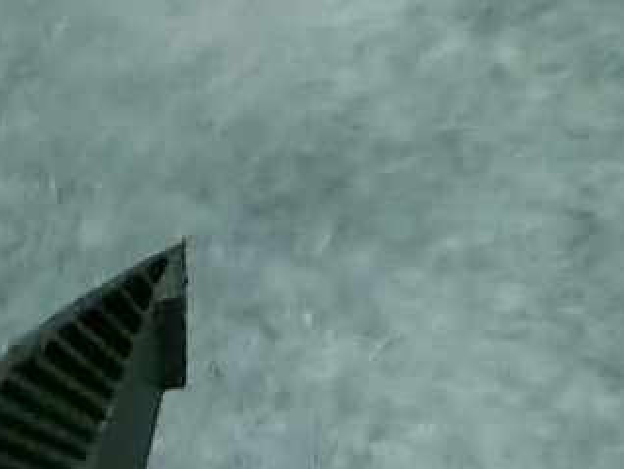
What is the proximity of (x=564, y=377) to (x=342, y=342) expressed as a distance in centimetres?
4.7

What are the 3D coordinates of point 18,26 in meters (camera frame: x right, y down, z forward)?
(-0.083, -0.059, 0.242)

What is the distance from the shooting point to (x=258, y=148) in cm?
22.3

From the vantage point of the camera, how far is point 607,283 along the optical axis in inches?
8.02

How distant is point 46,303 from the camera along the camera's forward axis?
219 millimetres

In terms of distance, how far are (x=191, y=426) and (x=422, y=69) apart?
10.3 centimetres

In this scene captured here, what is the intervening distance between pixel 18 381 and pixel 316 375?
112mm

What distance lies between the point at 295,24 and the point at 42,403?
0.155 m

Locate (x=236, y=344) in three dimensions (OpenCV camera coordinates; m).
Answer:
(-0.018, 0.026, 0.210)

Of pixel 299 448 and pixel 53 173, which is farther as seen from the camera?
pixel 53 173

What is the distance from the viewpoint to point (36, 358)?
10.3cm

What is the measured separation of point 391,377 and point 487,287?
30mm

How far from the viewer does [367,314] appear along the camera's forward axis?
207 millimetres

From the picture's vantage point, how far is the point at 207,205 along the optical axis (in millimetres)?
220

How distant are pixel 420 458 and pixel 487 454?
0.014m

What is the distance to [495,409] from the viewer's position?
0.199m

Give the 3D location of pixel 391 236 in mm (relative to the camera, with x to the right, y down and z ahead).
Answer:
(19, 0, 212)

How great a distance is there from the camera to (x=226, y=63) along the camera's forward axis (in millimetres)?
231

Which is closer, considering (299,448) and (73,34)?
(299,448)

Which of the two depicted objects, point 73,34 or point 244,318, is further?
point 73,34

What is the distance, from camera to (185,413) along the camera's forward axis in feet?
0.681
